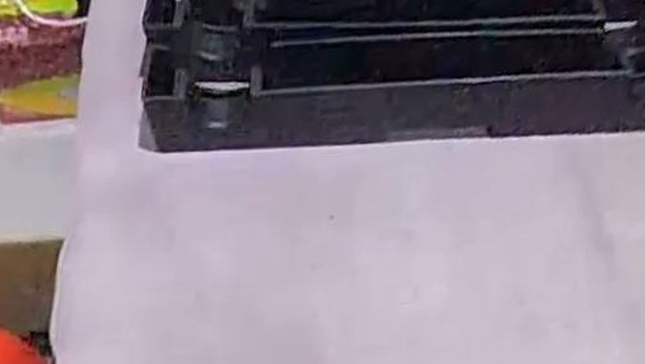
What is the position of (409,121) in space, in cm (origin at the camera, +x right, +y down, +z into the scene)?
(3.1, -2.1, 32.0)

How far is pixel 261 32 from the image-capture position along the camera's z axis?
0.330 meters

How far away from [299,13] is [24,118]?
807 millimetres

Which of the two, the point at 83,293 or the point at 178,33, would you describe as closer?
the point at 83,293

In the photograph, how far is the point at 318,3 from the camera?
1.076ft

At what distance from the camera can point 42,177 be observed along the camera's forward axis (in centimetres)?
113.1

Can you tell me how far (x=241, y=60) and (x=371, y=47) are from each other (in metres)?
0.048

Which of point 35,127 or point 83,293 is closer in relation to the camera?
point 83,293

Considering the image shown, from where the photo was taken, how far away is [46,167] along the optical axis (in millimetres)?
1118

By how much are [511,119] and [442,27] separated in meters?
0.041

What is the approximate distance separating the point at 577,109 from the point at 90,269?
6.81 inches

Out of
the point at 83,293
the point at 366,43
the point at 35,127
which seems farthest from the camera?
the point at 35,127

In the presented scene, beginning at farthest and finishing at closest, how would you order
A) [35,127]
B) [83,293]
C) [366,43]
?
1. [35,127]
2. [366,43]
3. [83,293]

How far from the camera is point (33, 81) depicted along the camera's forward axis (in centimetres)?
101.6

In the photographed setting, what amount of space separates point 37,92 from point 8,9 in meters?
0.105

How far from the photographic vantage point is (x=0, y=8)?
1.061 m

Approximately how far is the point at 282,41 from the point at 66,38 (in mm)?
691

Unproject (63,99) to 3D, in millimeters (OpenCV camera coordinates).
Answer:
(-289, -93, 1037)

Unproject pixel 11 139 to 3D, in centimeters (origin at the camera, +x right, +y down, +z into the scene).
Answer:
(-36.3, -5.0, 109.0)

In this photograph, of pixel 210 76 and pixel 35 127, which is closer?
pixel 210 76

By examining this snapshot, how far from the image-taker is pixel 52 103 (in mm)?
1043

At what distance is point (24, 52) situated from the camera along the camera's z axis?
0.985 m

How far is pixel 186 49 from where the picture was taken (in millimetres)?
330
